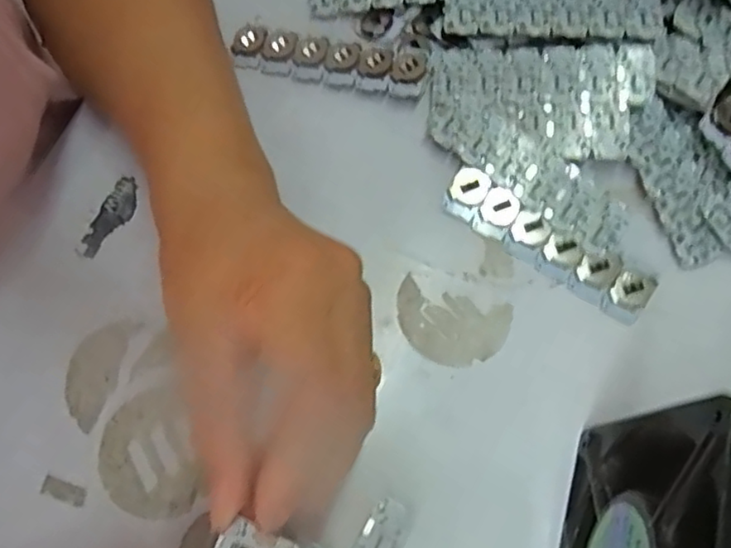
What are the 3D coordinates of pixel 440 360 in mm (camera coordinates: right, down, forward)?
(35, 40, 311)

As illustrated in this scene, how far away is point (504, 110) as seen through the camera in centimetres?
33.7

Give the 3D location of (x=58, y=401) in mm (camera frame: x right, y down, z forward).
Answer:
(-136, 56, 291)

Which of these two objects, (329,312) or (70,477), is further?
(70,477)

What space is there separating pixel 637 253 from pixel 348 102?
165 millimetres

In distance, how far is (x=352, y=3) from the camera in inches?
14.19

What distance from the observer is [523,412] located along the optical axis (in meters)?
0.304

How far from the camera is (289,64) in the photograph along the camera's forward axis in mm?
353

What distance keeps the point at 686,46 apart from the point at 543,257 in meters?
0.132

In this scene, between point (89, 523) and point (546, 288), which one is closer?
point (89, 523)

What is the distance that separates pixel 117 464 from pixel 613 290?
0.239m

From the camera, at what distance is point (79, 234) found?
32.3 centimetres

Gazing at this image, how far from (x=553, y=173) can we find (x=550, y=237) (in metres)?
0.032

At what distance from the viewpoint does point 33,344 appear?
0.300 meters

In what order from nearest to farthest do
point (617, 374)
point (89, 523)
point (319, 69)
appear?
1. point (89, 523)
2. point (617, 374)
3. point (319, 69)

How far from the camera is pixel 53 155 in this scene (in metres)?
0.332

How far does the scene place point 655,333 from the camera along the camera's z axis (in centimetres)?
31.9

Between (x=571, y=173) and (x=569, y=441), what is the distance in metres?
0.128

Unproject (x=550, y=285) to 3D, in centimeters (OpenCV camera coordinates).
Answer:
(9.0, 0.5, 32.4)

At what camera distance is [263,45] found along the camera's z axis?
1.168 ft

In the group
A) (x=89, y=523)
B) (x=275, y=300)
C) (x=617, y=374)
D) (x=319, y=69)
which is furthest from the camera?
(x=319, y=69)

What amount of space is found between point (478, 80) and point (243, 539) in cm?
24.6

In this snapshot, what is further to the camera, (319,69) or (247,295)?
(319,69)
